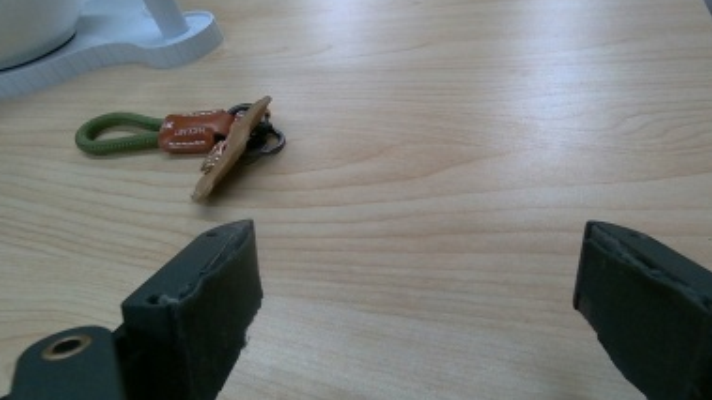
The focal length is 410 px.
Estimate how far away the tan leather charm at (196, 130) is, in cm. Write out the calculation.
True size ≈ 2.1 cm
Edges: (196, 113), (196, 153)
Size in pixels = 153 − 113 = 40 px
Distance from the camera = focal length × true size / size in pixels = 410 × 2.1 / 40 = 21.5 cm
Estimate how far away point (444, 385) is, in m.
0.113
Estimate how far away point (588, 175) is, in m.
0.155
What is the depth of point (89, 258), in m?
0.171
